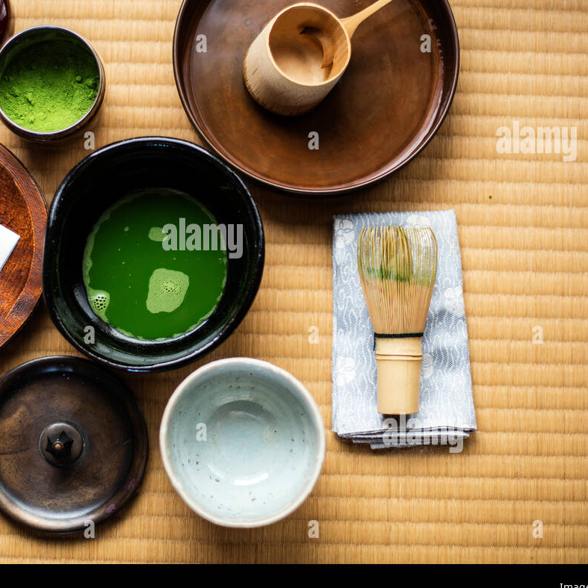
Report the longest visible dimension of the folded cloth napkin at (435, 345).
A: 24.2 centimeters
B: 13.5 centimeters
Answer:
B
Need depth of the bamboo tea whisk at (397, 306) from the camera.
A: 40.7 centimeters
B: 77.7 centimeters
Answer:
A
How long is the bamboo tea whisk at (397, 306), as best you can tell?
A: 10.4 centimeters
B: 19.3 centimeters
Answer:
A
